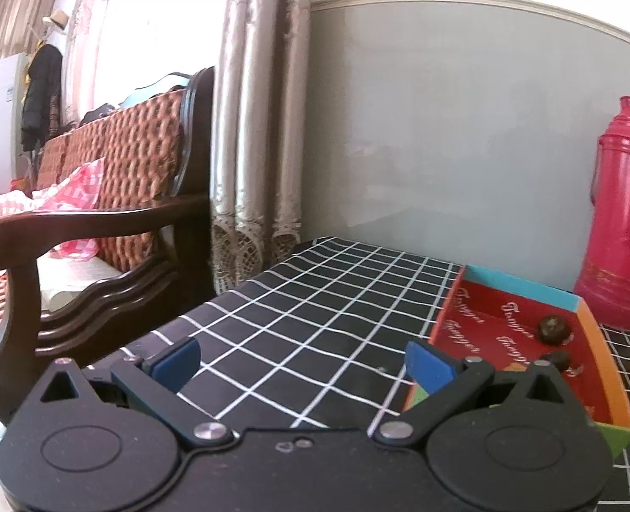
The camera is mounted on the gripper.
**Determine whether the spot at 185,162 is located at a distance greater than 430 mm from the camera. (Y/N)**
Y

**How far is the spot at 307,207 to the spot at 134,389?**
Looks like 651 mm.

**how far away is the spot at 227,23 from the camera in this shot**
Around 516 mm.

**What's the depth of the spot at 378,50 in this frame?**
Close to 539 mm.

